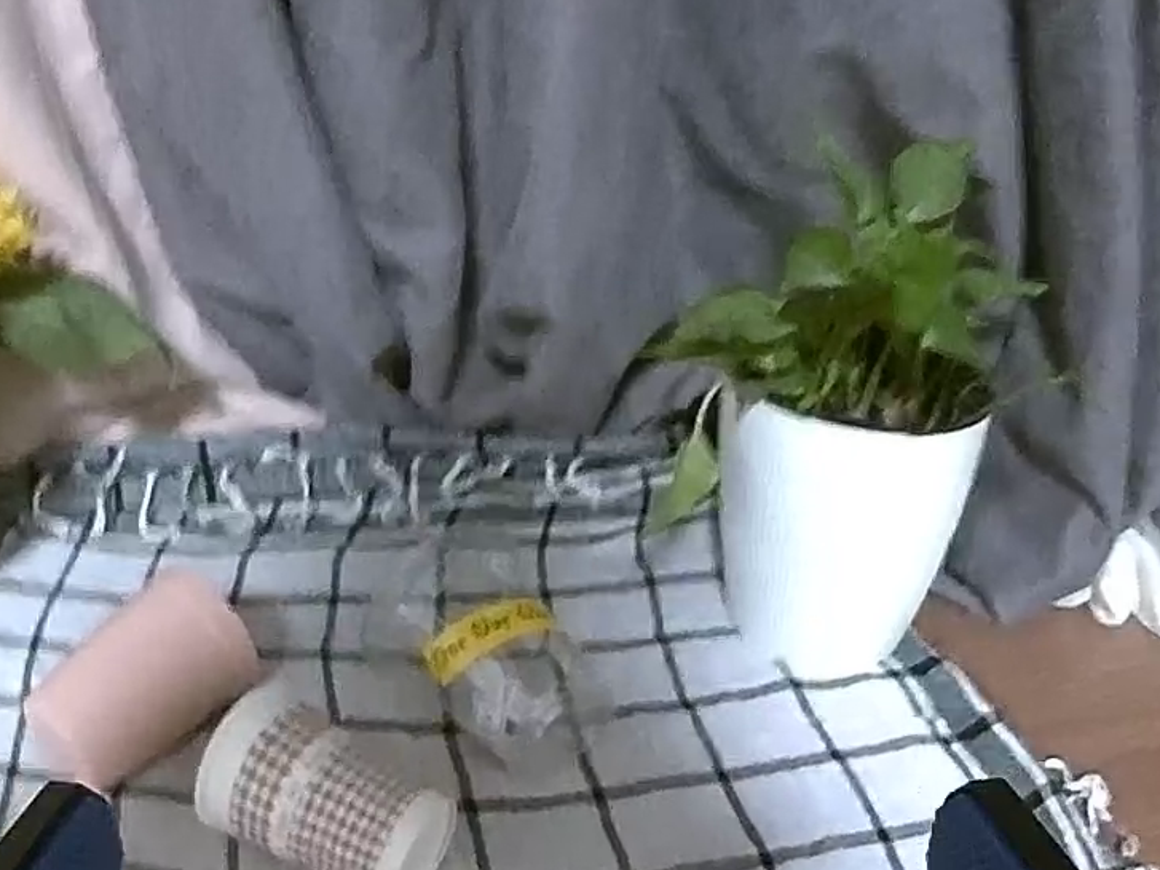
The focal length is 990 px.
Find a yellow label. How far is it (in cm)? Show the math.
Position in the image: (477, 634)
Opposite edges: (425, 665), (543, 604)
Size in the image = √((543 − 425)² + (665 − 604)²) = 133 px
Physical size ≈ 6.2 cm
Distance from the camera = focal length × physical size / size in the image = 990 × 6.2 / 133 = 46.2 cm
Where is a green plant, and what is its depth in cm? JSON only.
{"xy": [886, 308], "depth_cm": 41.1}
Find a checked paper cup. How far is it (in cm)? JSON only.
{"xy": [291, 784], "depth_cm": 38.2}
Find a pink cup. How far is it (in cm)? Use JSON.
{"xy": [176, 655], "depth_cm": 45.5}
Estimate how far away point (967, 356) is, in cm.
43.0
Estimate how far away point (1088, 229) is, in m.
0.436
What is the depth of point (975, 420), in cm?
44.8
